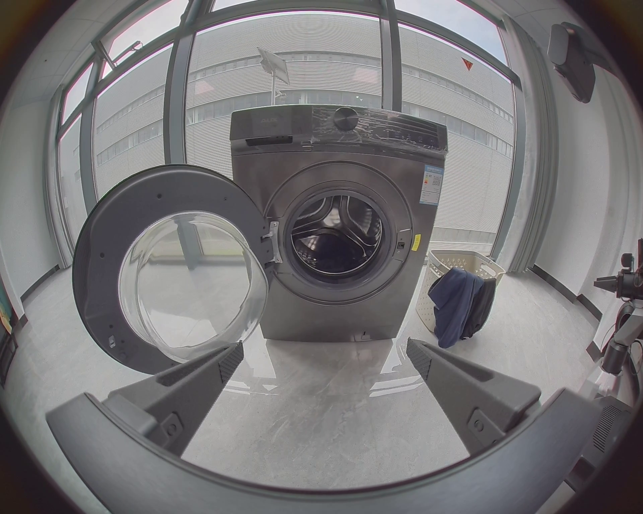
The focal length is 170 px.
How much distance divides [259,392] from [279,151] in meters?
0.761

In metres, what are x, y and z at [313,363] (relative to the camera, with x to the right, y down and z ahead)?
(-0.030, 0.424, 0.624)

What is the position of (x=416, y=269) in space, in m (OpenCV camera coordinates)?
(0.318, 0.042, 0.541)

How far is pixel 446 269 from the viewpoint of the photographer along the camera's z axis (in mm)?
622

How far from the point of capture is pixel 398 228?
490 millimetres

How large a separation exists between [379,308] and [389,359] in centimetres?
24.5

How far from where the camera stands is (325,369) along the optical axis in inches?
23.60

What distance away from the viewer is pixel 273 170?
408mm

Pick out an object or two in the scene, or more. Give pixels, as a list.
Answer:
- machine (334, 220)

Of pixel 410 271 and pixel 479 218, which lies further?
pixel 479 218

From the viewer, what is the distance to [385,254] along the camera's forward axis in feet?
1.713

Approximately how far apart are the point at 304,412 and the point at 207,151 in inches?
62.31

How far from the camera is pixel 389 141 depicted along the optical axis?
36.5cm

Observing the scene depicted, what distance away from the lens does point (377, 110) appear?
1.118 ft

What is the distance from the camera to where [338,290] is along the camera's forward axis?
1.905ft

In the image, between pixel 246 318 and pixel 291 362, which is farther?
pixel 291 362

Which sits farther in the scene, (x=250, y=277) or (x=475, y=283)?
(x=475, y=283)

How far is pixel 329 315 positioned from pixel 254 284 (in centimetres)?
34.3
